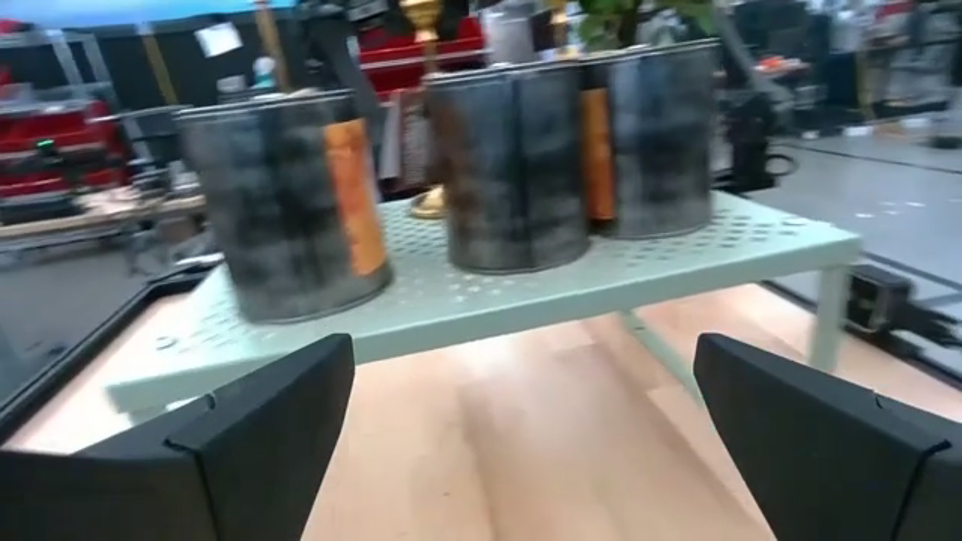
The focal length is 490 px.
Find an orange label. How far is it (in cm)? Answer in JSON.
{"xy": [346, 137], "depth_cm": 20.2}
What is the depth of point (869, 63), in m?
4.252
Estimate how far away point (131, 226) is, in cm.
179.0
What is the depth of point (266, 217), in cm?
19.3
